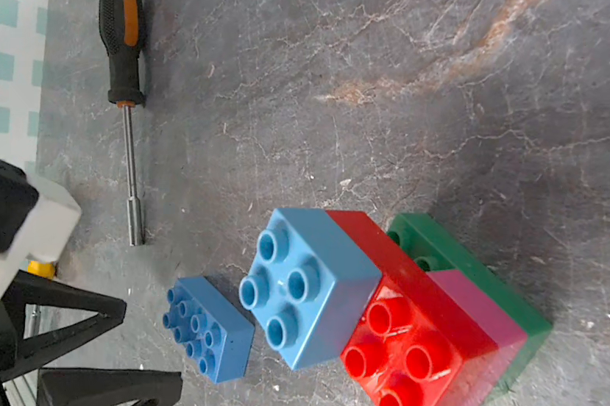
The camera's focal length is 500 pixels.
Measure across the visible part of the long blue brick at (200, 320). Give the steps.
Physical size ≈ 6.7 cm
Edge pixels: (171, 288), (245, 369)
Size in the image = √((245 - 171)² + (369 - 288)²) = 110 px
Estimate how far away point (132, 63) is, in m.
0.373
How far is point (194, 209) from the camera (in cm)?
33.1
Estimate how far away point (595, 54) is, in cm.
15.7
